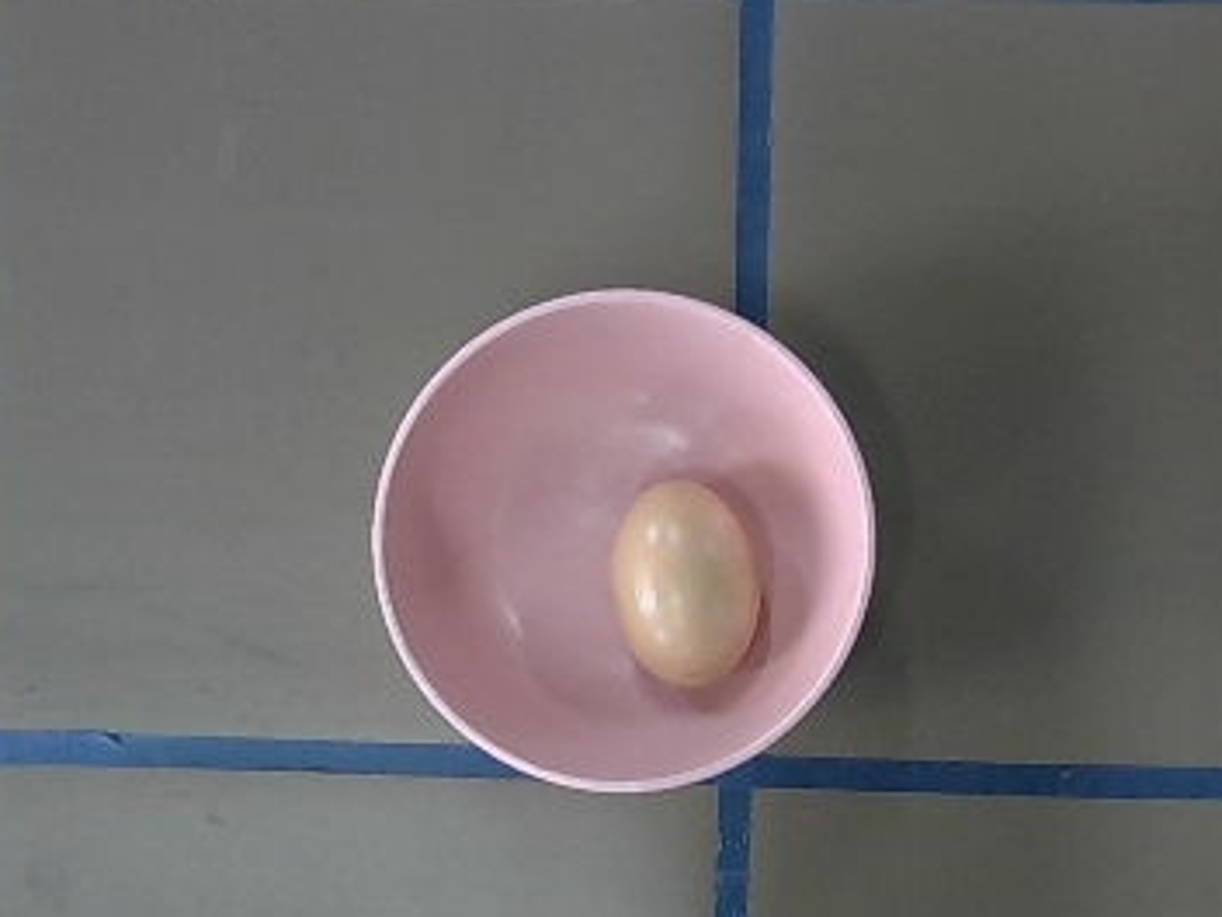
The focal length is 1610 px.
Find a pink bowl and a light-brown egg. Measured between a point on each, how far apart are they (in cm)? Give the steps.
Pink bowl: at (591, 397), depth ≈ 46.5 cm
Light-brown egg: at (685, 571), depth ≈ 44.9 cm
Difference in the image plane ≈ 5.7 cm
Depth difference = 46.5 − 44.9 = 1.6 cm
Straight-line distance = √(difference in the image plane² + depth difference²) = √(5.7² + 1.6²) = 5.9 cm
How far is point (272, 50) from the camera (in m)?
0.487
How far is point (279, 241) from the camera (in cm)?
48.7
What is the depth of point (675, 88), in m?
0.483
